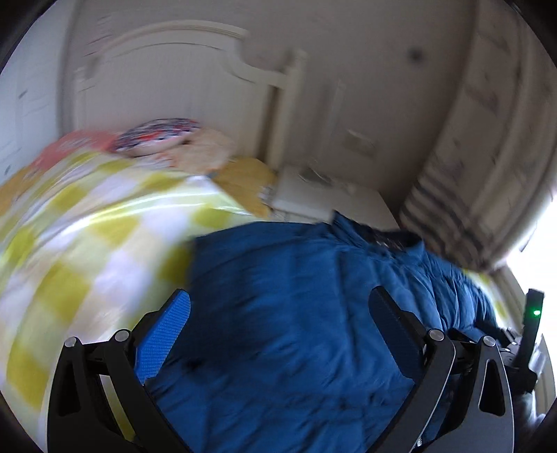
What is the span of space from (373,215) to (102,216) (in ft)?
2.742

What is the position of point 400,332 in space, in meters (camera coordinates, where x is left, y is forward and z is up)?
(-0.050, 0.071, -0.041)

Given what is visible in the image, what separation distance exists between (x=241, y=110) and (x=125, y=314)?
3.062ft

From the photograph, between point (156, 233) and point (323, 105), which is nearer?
point (156, 233)

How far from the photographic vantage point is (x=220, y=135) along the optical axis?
0.869 metres

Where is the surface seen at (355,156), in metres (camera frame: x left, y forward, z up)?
(-0.364, 0.936, 0.366)

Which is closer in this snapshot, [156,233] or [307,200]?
[156,233]

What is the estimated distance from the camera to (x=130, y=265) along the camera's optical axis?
0.613 ft

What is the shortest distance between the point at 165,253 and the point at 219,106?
870 mm

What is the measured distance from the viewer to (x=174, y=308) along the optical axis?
0.289 feet

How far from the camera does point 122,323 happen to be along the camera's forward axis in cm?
14.8

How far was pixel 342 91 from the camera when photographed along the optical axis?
2.504ft

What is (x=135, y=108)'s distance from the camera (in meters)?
0.836

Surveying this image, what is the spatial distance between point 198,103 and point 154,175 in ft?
2.574

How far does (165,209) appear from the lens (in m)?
0.257

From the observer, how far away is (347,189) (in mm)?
909

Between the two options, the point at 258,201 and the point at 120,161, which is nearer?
the point at 120,161
